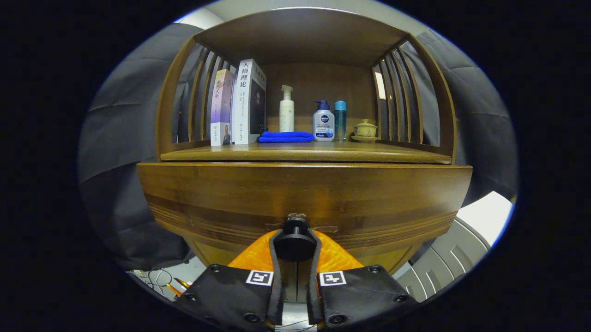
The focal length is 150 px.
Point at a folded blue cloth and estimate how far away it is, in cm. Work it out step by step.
Pixel: (286, 135)
Opposite edges: (258, 137), (313, 136)
Apparent span = sqrt((313 - 258)^2 + (137 - 136)^2) = 55 px
Physical span: about 13.5 cm
Depth = focal length * physical span / apparent span = 150 * 13.5 / 55 = 36.8 cm
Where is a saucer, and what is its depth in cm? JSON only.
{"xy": [364, 139], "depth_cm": 41.9}
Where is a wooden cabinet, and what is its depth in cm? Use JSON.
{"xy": [304, 193], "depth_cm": 14.4}
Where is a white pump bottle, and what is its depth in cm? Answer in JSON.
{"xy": [286, 110], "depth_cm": 39.5}
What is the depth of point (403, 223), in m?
0.154
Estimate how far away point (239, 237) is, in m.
0.166
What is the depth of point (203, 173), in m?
0.142
